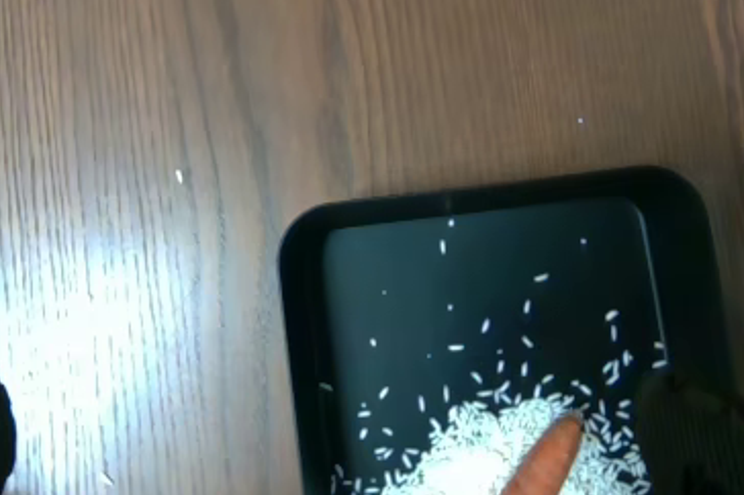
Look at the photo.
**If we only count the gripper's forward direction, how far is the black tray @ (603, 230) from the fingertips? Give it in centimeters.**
~20.6 centimeters.

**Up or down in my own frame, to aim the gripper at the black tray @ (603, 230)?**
Down.

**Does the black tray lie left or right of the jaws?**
Right.

